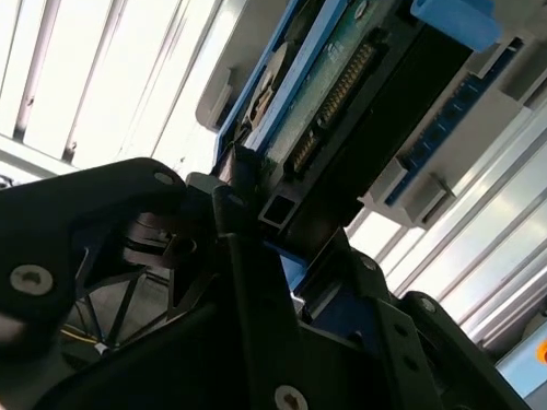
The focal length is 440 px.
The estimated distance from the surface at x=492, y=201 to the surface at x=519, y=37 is 14.1 centimetres.
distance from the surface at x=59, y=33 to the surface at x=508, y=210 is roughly 37.9 centimetres
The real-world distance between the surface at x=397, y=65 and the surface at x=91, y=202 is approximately 7.2 centimetres.
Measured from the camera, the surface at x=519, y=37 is 28.0 centimetres away.
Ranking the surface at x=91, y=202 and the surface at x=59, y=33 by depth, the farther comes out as the surface at x=59, y=33.
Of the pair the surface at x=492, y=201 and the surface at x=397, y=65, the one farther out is the surface at x=492, y=201.
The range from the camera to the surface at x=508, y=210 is 37.8 centimetres.
